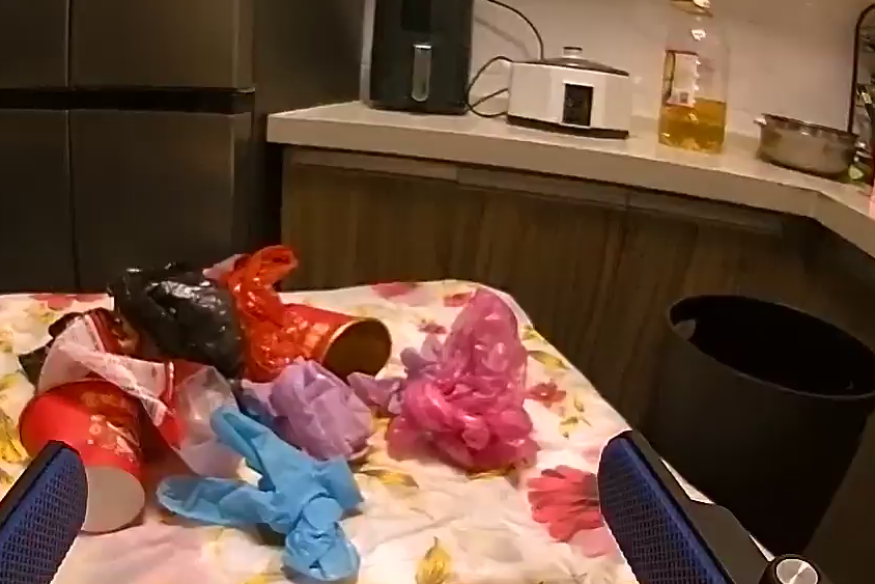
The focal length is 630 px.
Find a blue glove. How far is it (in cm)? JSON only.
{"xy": [283, 501], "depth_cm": 32.9}
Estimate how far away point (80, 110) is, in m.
1.087
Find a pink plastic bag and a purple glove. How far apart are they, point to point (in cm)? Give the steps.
Pink plastic bag: pixel (471, 384), depth ~ 40.2 cm
Purple glove: pixel (313, 409), depth ~ 38.7 cm
Gap in the image plane ~ 10.2 cm
Depth gap = 40.2 - 38.7 = 1.5 cm
Total distance = sqrt(gap in the image plane**2 + depth gap**2) = sqrt(10.2**2 + 1.5**2) = 10.3 cm
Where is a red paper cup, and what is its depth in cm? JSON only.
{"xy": [91, 440], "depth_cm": 32.8}
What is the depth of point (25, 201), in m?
1.197
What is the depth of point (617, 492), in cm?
10.0
